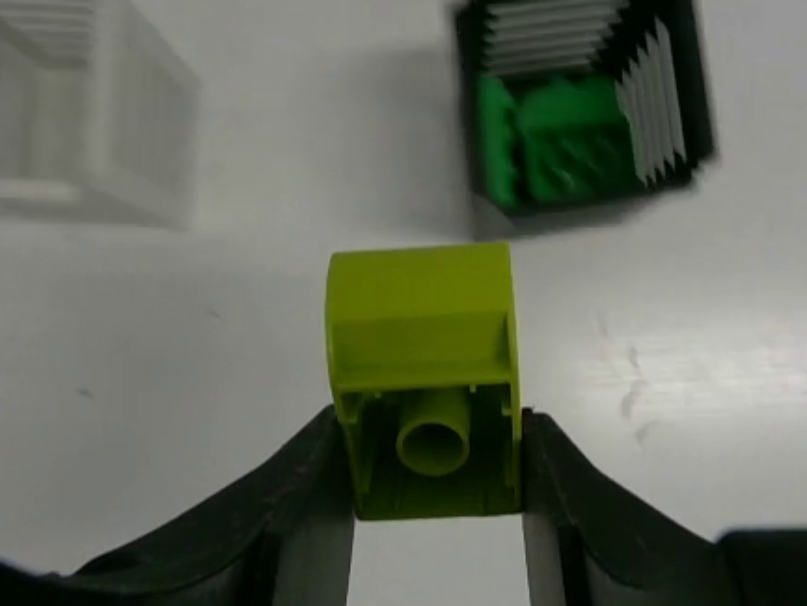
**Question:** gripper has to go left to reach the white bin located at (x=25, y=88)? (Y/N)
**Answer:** Y

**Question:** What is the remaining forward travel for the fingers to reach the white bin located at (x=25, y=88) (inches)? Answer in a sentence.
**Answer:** The approach-axis offset between the TCP and the white bin located at (x=25, y=88) is 8.7 in.

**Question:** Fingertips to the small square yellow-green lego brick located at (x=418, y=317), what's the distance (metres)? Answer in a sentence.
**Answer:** The gap from the gripper tips to the small square yellow-green lego brick located at (x=418, y=317) is around 0.036 m.

